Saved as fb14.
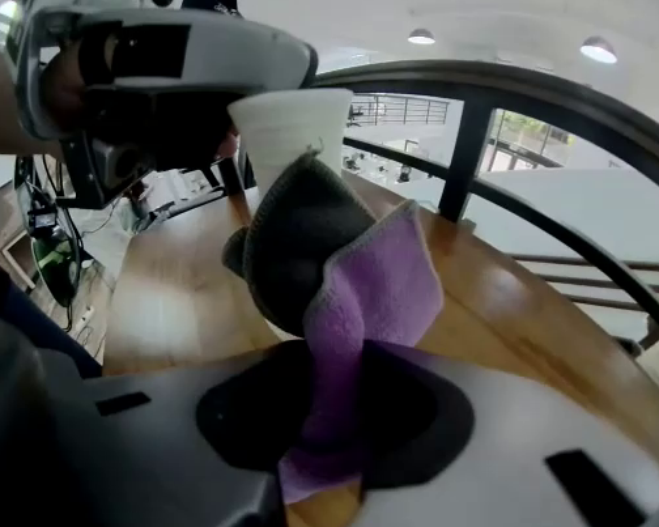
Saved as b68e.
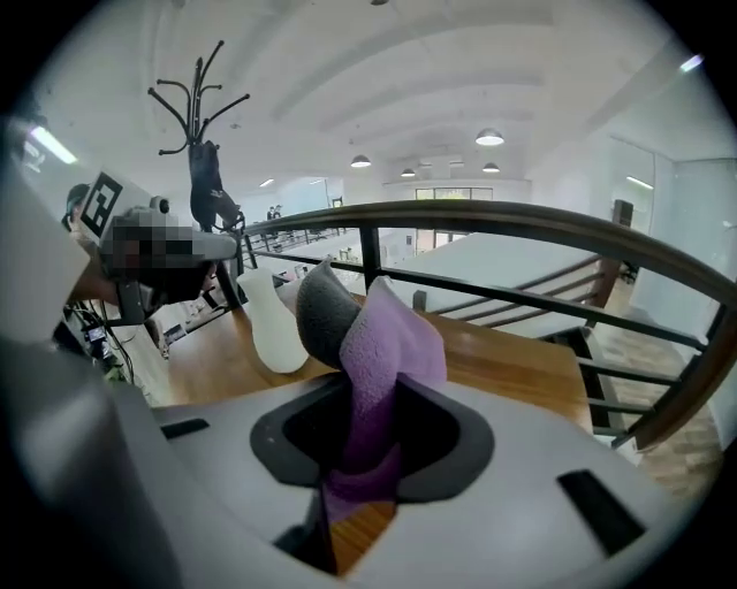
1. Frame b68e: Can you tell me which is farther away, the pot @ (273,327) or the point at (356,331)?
pot @ (273,327)
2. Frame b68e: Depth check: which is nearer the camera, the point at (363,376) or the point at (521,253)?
point at (363,376)
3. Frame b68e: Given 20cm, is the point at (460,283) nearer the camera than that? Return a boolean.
false
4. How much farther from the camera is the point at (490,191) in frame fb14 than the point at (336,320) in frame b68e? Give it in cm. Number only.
21.7
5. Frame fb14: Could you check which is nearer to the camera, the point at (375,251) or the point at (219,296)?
point at (375,251)
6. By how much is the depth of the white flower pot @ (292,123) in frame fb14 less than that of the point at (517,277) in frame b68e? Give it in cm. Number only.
142.1
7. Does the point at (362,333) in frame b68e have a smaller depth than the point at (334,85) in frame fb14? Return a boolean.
true
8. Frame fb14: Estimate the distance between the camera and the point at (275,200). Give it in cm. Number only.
8.1
